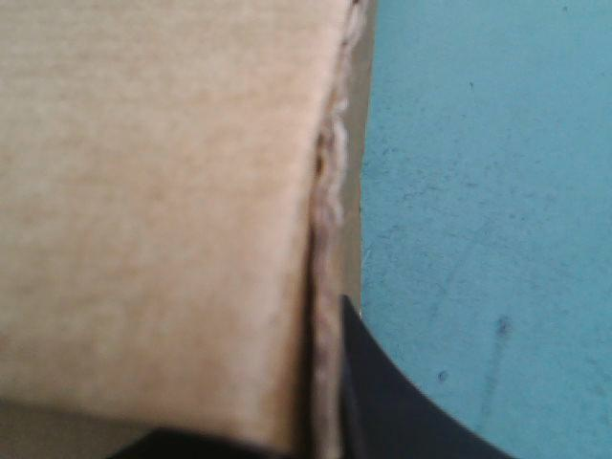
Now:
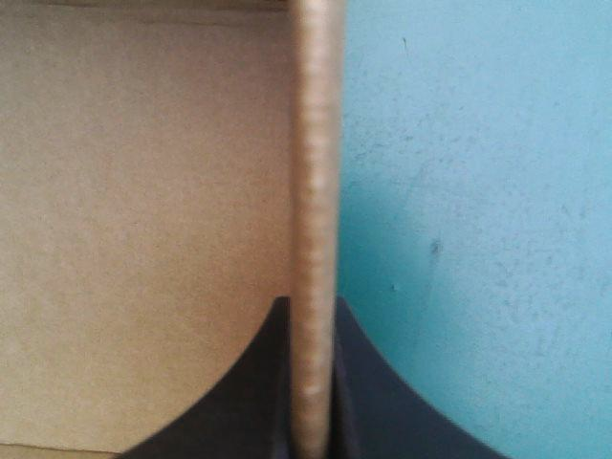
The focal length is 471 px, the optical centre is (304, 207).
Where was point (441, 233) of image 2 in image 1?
[511, 308]
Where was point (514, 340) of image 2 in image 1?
out of view
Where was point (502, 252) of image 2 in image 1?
[596, 346]
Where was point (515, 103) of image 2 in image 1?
[604, 166]
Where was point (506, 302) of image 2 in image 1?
[604, 418]
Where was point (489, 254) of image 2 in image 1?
[578, 346]
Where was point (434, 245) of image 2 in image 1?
[501, 322]
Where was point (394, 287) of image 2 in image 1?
[442, 374]
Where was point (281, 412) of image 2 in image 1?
on the gripper
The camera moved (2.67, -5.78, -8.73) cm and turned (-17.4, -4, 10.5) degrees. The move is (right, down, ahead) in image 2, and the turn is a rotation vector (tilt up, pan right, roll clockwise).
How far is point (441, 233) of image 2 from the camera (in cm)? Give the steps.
In image 1: (511, 308)
Lens distortion: small
With the camera's turn undone = (511, 308) rotated by (17.4, 4, -10.5) degrees = (552, 121)
Disparity in y = 121 - 233 = -112 px
Pixels from centre = 121 - 207 = -86 px
Depth = (focal length * move down - pixels from centre * move ahead) / disparity = (471 * (-5.78) - (-86) * (-8.73)) / (-112) = (-2722.38 - 750.78) / (-112) = -3473.16 / (-112) = 31.0 cm
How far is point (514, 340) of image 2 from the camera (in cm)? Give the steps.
In image 1: out of view, so can't triangulate
Depth: about 29.3 cm
